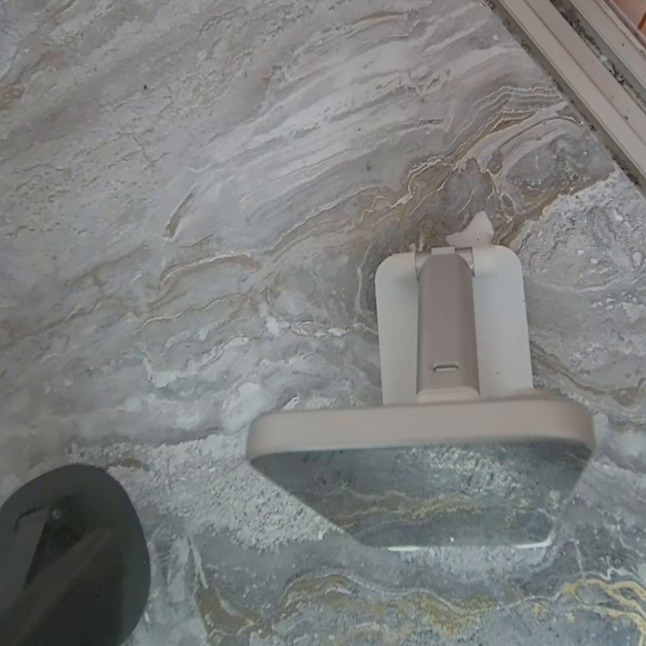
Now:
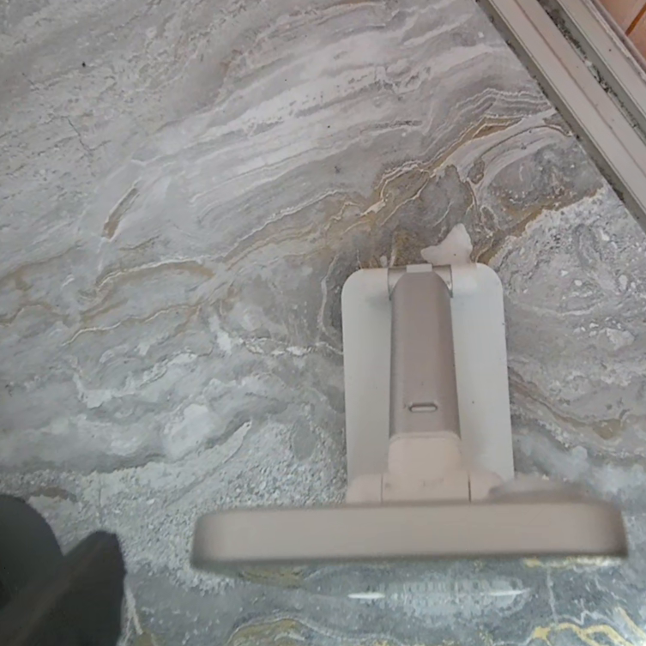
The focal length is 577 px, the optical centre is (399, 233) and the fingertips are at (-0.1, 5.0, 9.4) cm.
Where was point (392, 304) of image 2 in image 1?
[419, 283]
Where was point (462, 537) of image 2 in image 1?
[464, 427]
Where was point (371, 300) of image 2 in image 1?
[400, 281]
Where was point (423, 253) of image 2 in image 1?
[448, 239]
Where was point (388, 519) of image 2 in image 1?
[400, 416]
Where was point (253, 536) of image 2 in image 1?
[291, 433]
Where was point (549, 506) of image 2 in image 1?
[536, 402]
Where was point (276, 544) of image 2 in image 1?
[311, 439]
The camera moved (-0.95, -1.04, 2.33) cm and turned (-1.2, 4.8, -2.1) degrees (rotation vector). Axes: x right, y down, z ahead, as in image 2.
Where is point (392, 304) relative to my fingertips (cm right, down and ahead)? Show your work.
Same point in image 1: (419, 283)
Lens distortion: small
With the camera's turn undone = (419, 283) rotated by (1.2, -4.8, 2.1) degrees = (369, 271)
Shift in y = 271 - 304 = -33 px
Pixels from centre = 271 - 233 = 38 px
Depth = (focal length * move down - pixels from centre * move ahead) / shift = (577 * (-1.04) - 38 * 2.33) / (-33) = (-600.08 - 88.54) / (-33) = -688.62 / (-33) = 20.9 cm
Right of the camera ~ -0.2 cm
Down from the camera ~ 2.4 cm
From the fingertips = (right, down, depth) - fingertips = (-0.2, 2.4, 20.9) - (-0.1, 5.0, 9.4) = (-0.1, -2.6, 11.5) cm
If I closed now, would that point be between the fingertips? no
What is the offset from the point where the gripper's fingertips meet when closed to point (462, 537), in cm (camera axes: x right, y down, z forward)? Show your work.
Same point in image 1: (464, 427)
Lens distortion: small
With the camera's turn undone = (464, 427) rotated by (1.2, -4.8, 2.1) degrees = (408, 414)
Shift in y = 414 - 537 = -123 px
Pixels from centre = 414 - 233 = 181 px
Depth = (focal length * move down - pixels from centre * move ahead) / shift = (577 * (-1.04) - 181 * 2.33) / (-123) = (-600.08 - 421.73) / (-123) = -1021.81 / (-123) = 8.3 cm
Right of the camera ~ 0.9 cm
Down from the camera ~ 4.1 cm
From the fingertips = (right, down, depth) - fingertips = (0.9, 4.1, 8.3) - (-0.1, 5.0, 9.4) = (1.0, -0.9, -1.1) cm
If I closed now, would that point be between the fingertips? maybe
